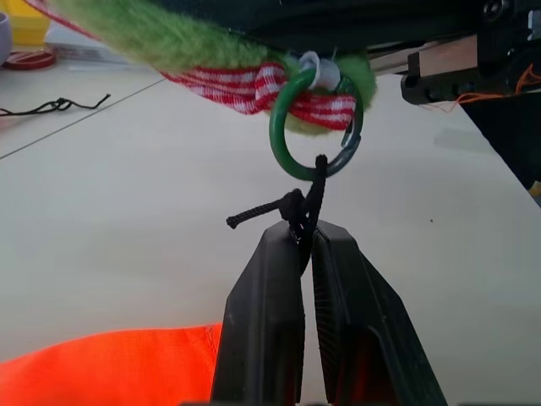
**Question:** What distance is the spot at (x=412, y=52) from the camera at?
A. 91 millimetres
B. 41 millimetres
**Answer:** A.

**Question:** How far from the spot at (x=412, y=52) is the spot at (x=40, y=358)?
A. 300 millimetres
B. 156 millimetres
**Answer:** B.

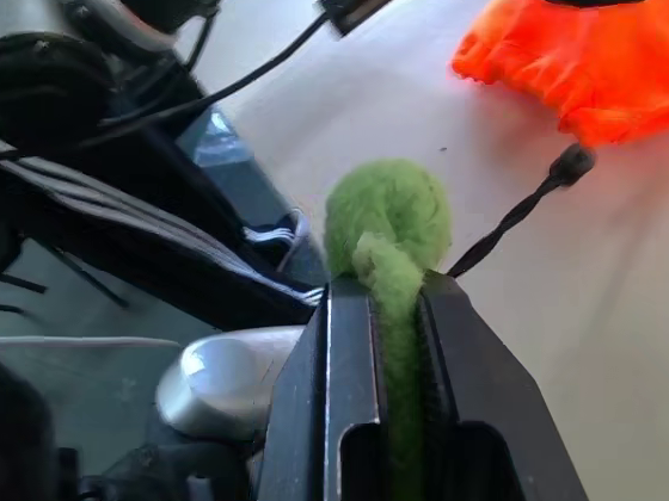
**Question:** What distance is the spot at (x=584, y=342) from the camera at?
A. 150 millimetres
B. 100 millimetres
**Answer:** A.

**Question:** How far from the spot at (x=433, y=495) is the spot at (x=584, y=342)?
A. 64 millimetres
B. 39 millimetres
C. 106 millimetres
D. 177 millimetres
**Answer:** C.

